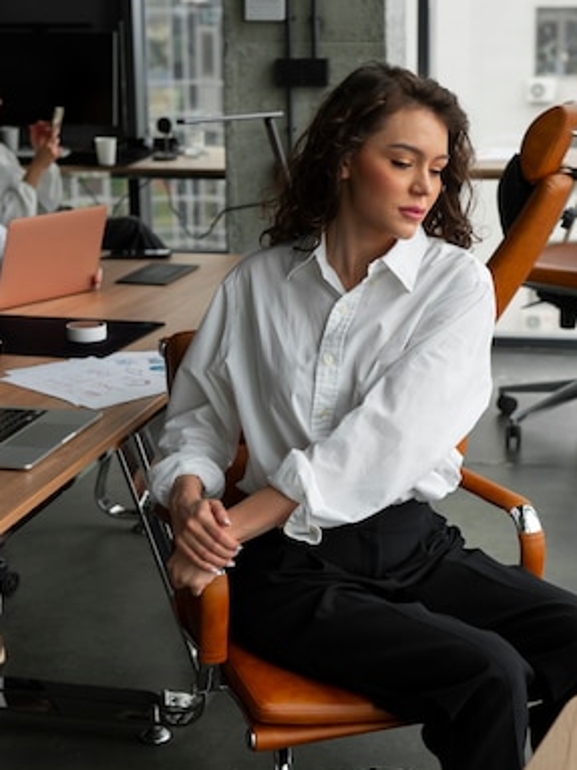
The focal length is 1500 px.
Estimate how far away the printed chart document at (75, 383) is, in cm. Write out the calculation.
Edges: (3, 381), (162, 357)
Physical size ≈ 30.2 cm
Size in the image = √((162 − 3)² + (381 − 357)²) = 161 px
Depth = focal length × physical size / size in the image = 1500 × 30.2 / 161 = 281.4 cm
